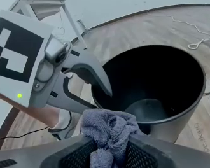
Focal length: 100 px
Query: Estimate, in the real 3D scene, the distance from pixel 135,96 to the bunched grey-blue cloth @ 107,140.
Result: Around 22.5 cm, point to point.
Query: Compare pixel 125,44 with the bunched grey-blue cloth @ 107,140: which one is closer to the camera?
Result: I'd say the bunched grey-blue cloth @ 107,140.
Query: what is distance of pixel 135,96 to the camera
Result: It's about 29.6 cm away.
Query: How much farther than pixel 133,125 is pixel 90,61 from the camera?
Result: Estimated 5.0 cm.
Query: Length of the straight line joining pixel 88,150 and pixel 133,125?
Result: They're about 5.8 cm apart.
